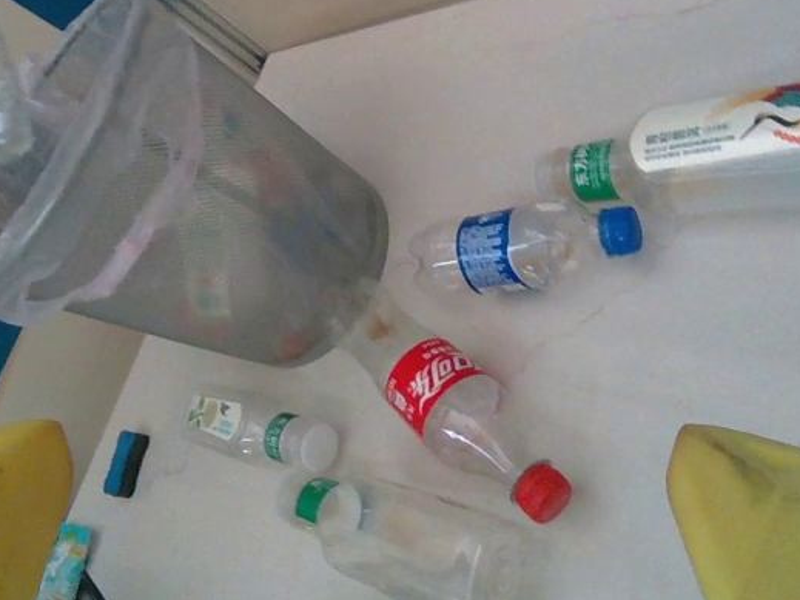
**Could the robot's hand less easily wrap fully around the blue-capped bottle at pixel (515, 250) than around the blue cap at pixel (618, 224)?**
Yes.

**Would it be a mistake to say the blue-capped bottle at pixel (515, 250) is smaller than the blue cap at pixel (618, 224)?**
Yes.

